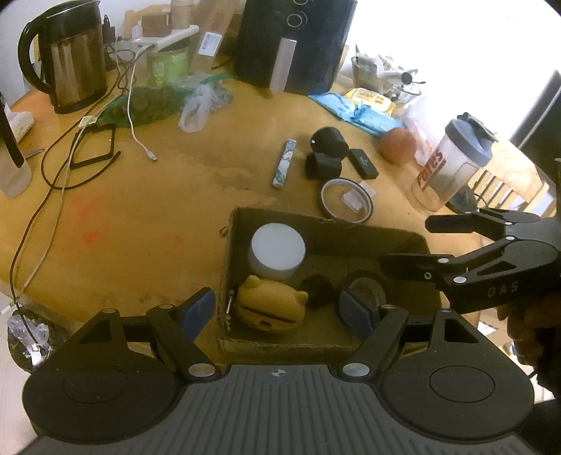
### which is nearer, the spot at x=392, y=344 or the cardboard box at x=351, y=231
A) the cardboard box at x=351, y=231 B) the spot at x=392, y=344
B)

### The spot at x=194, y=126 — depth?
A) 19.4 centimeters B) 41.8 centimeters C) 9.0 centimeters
B)

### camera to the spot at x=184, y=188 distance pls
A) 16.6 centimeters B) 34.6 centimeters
B)

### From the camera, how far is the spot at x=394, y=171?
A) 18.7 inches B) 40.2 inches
A)

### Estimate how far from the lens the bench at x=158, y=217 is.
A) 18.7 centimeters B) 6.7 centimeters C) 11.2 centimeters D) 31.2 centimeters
D)

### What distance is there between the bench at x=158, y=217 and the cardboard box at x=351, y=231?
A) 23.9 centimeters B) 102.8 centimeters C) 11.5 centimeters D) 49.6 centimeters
A)

